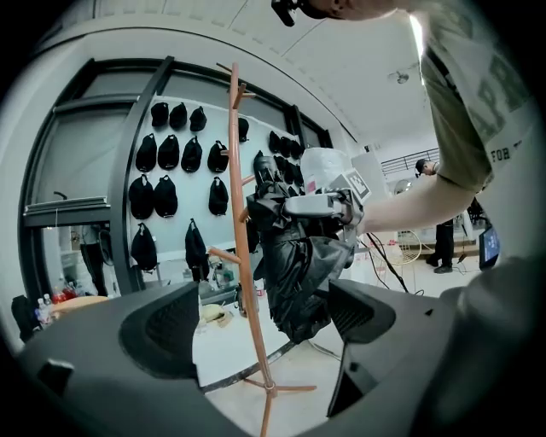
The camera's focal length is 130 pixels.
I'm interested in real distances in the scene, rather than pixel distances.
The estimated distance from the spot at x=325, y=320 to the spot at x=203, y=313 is 26.7 inches.
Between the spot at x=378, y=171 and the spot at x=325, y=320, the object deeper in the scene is the spot at x=378, y=171.
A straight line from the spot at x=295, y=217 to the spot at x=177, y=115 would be 44.6 inches long.
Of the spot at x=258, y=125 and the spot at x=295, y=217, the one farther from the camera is the spot at x=258, y=125.
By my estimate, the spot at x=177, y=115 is 25.6 inches from the camera.
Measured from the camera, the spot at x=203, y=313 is 21.2 inches away.
